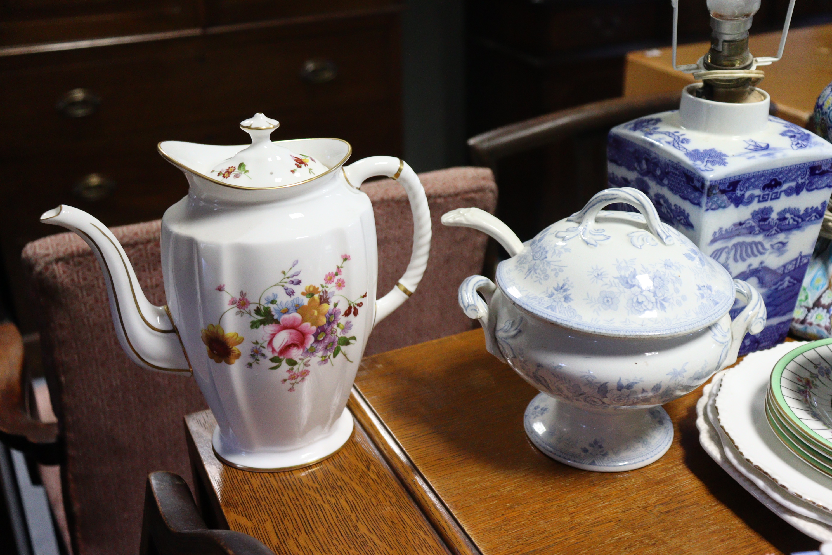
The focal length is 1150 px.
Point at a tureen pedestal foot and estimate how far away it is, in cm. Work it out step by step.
Location: (598, 434)
Edges: (525, 426), (670, 442)
Size in the image = √((670 − 525)² + (442 − 426)²) = 146 px
Actual size ≈ 9.7 cm
Distance from the camera = focal length × actual size ÷ size in the image = 1150 × 9.7 ÷ 146 = 76.4 cm
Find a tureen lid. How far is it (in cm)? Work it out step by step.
Location: (618, 274)
Edges: (503, 260), (733, 287)
Size in the image = √((733 − 503)² + (287 − 260)²) = 232 px
Actual size ≈ 14.0 cm
Distance from the camera = focal length × actual size ÷ size in the image = 1150 × 14.0 ÷ 232 = 69.4 cm
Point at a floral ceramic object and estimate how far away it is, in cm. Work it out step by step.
Location: (251, 257)
Edges: (251, 467), (274, 120)
Size in the image = √((274 − 251)² + (467 − 120)²) = 348 px
Actual size ≈ 21.8 cm
Distance from the camera = focal length × actual size ÷ size in the image = 1150 × 21.8 ÷ 348 = 72.0 cm
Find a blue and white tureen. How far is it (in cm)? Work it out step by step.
Location: (606, 327)
Edges: (457, 210), (689, 392)
Size in the image = √((689 − 457)² + (392 − 210)²) = 295 px
Actual size ≈ 18.0 cm
Distance from the camera = focal length × actual size ÷ size in the image = 1150 × 18.0 ÷ 295 = 70.2 cm
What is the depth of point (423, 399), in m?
0.84
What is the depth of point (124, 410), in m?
0.97
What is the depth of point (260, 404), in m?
0.74
